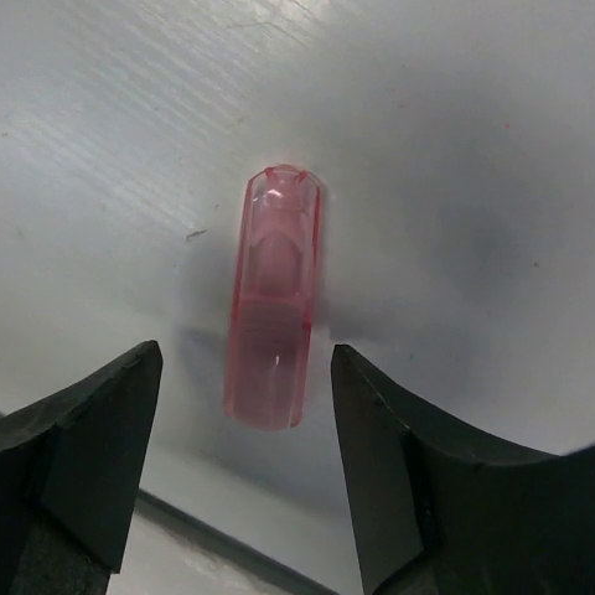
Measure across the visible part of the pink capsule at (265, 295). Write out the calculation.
Actual size ≈ 2.4 cm
Edges: (235, 292), (312, 301)
Apparent size = √((312 - 235)² + (301 - 292)²) = 78 px
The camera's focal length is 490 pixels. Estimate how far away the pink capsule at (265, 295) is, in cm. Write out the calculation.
Depth = focal length · actual size / apparent size = 490 · 2.4 / 78 = 15.1 cm
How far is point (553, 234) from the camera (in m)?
0.134
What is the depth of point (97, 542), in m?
0.096
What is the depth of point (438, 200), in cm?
13.4
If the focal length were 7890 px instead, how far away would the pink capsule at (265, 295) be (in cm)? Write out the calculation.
Depth = focal length · actual size / apparent size = 7890 · 2.4 / 78 = 242.8 cm
